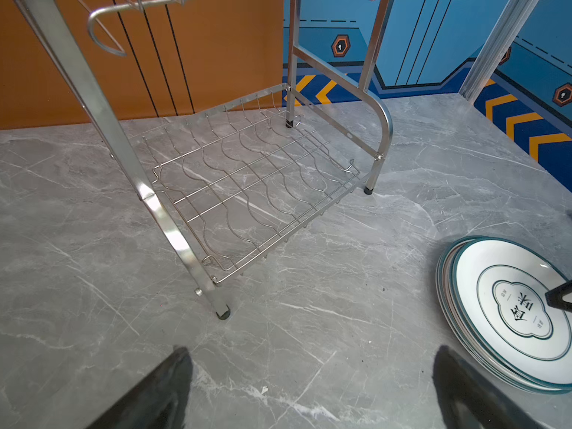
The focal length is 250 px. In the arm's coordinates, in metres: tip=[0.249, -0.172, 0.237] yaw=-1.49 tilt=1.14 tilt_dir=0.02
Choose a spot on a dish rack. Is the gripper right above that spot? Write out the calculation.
Dish rack: pixel (250, 173)
Spot straight below the gripper: (282, 406)
Gap right in the image ≈ -0.082 m
Gap up in the image ≈ 0.326 m
Image right, in the arm's axes = (cos(yaw), sin(yaw)) = (cos(-1.49), sin(-1.49)) = (0.081, -0.997)
Image up, in the arm's axes = (-sin(yaw), cos(yaw)) = (0.997, 0.081)
Move = gap right · image right + gap up · image up = -0.082 · (0.081, -0.997) + 0.326 · (0.997, 0.081) = (0.318, 0.108) m
New position = tip + move = (0.249, -0.172) + (0.318, 0.108) = (0.567, -0.064) m
Distance to move = √(0.318² + 0.108²) = 0.336 m
Lined up (within 0.02 m)? 0.336 ≥ 0.02, so no
